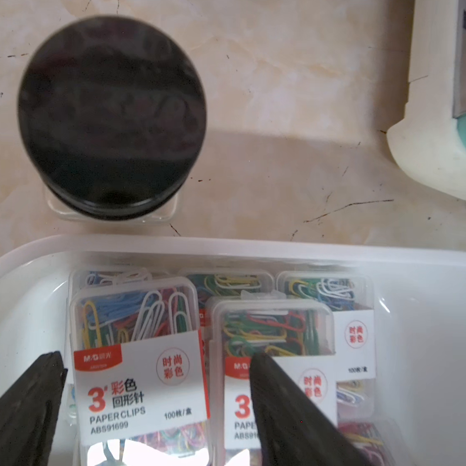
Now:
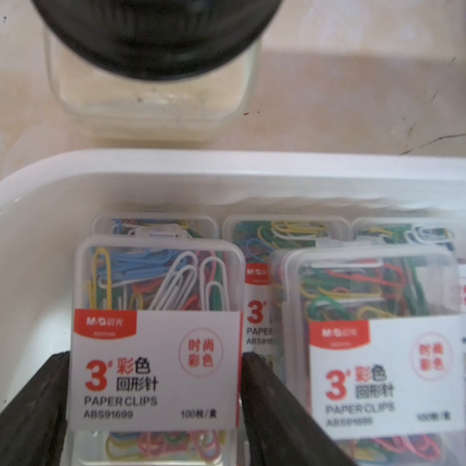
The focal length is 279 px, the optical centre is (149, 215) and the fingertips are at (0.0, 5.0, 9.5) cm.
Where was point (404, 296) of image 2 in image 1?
[304, 338]
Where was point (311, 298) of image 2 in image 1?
[231, 338]
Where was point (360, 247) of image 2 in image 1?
[270, 301]
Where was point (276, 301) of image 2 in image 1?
[208, 339]
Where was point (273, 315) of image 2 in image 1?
[206, 349]
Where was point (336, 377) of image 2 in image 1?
[242, 400]
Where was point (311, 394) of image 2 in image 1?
[224, 412]
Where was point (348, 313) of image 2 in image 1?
[257, 351]
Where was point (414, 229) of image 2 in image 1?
[323, 281]
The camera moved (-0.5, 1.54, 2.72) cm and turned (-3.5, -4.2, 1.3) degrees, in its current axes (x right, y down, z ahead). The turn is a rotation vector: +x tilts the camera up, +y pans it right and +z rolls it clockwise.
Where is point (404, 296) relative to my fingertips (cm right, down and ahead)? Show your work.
Same point in image 1: (304, 338)
Lens distortion: small
Corrected for the turn = (304, 338) rotated by (3.5, 4.2, -1.3) degrees = (330, 319)
Shift in x = 330 - 404 = -74 px
Pixels from centre = 330 - 149 = 181 px
Depth = (focal length * move right - pixels from centre * move ahead) / shift = (279 * (-0.5) - 181 * 2.72) / (-74) = (-139.5 - 492.32) / (-74) = -631.82 / (-74) = 8.5 cm
Right of the camera ~ 7.9 cm
Down from the camera ~ 2.3 cm
From the fingertips = (right, down, depth) - fingertips = (7.9, 2.3, 8.5) - (0.0, 5.0, 9.5) = (7.9, -2.7, -1.0) cm
Between the fingers? no
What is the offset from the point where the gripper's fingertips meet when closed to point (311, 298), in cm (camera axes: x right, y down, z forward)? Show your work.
Same point in image 1: (231, 338)
Lens distortion: small
Corrected for the turn = (231, 338) rotated by (3.5, 4.2, -1.3) degrees = (254, 319)
Shift in x = 254 - 311 = -57 px
Pixels from centre = 254 - 149 = 105 px
Depth = (focal length * move right - pixels from centre * move ahead) / shift = (279 * (-0.5) - 105 * 2.72) / (-57) = (-139.5 - 285.6) / (-57) = -425.1 / (-57) = 7.5 cm
Right of the camera = (x - centre x) * depth / focal length = (311 - 149) * 7.5 / 279 = 4.4 cm
Down from the camera = (y - centre y) * depth / focal length = (298 - 215) * 7.5 / 279 = 2.2 cm
From the fingertips = (right, down, depth) - fingertips = (4.4, 2.2, 7.5) - (0.0, 5.0, 9.5) = (4.4, -2.8, -2.0) cm
Between the fingers? no
